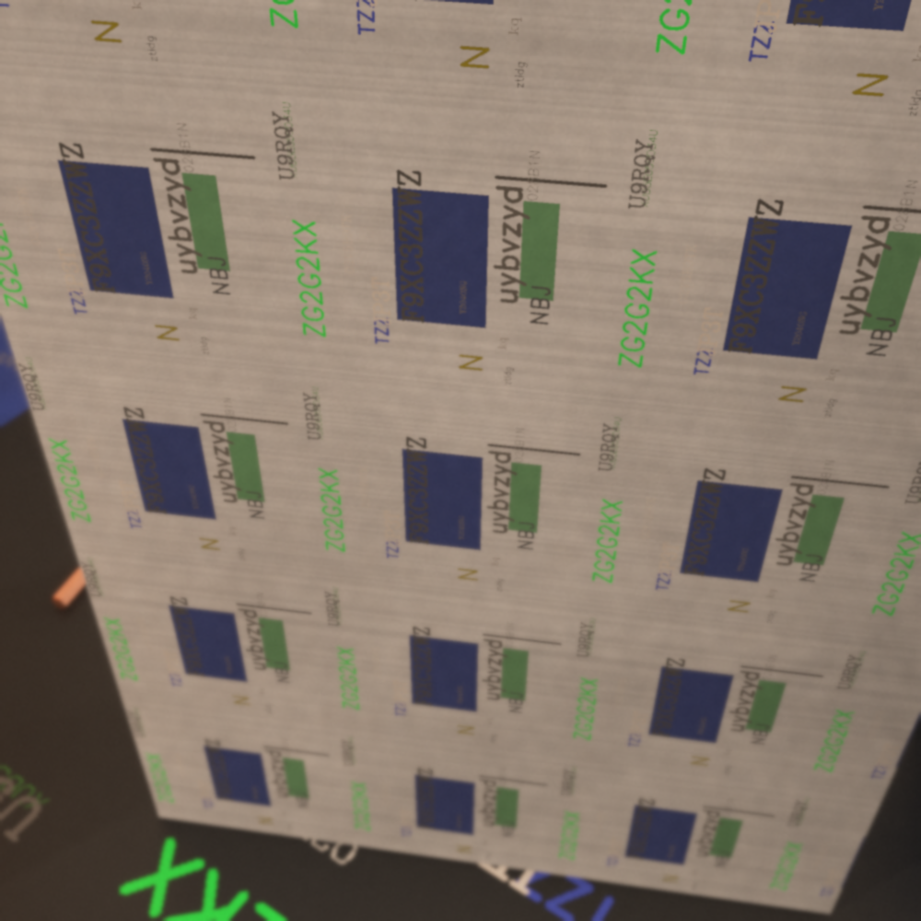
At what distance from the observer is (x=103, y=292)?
23.1 cm

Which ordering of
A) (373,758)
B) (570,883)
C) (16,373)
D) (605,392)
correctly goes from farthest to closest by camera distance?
1. (16,373)
2. (570,883)
3. (373,758)
4. (605,392)

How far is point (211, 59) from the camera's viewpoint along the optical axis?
0.637 ft

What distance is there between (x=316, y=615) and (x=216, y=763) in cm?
8.1

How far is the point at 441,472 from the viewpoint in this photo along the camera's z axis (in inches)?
9.81

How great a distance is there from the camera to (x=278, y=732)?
1.067 ft

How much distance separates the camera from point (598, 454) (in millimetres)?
239

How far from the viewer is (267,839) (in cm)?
36.3

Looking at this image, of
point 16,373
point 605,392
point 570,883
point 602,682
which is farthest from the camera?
point 16,373

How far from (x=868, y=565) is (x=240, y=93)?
0.16m

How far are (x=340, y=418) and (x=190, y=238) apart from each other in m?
0.05

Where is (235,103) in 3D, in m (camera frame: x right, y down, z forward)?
(-0.038, -0.060, 0.199)

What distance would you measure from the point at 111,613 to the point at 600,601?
0.12m

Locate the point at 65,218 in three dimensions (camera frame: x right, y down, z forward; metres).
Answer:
(-0.074, -0.045, 0.220)

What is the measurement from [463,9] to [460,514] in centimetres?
11.0

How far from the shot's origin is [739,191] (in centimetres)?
19.6

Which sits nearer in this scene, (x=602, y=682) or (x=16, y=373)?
(x=602, y=682)

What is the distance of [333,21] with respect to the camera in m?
0.19

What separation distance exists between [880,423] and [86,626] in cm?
30.1

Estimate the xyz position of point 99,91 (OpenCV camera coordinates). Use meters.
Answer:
(-0.062, -0.063, 0.201)

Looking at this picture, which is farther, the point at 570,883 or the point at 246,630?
the point at 570,883

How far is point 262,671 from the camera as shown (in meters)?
0.31

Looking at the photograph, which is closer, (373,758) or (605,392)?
(605,392)
